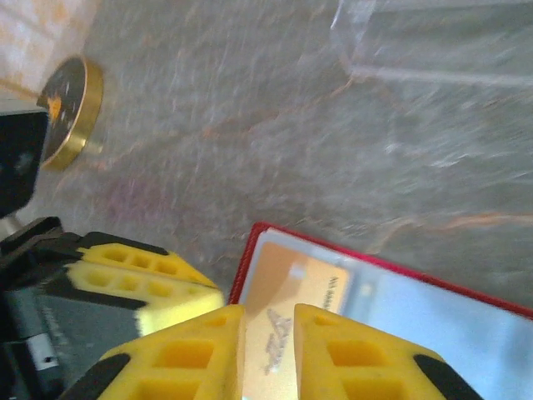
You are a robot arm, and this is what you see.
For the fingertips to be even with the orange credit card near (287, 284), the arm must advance 0.072 m.
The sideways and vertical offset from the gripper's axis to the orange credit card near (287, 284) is 0.009 m to the right and 0.050 m down.
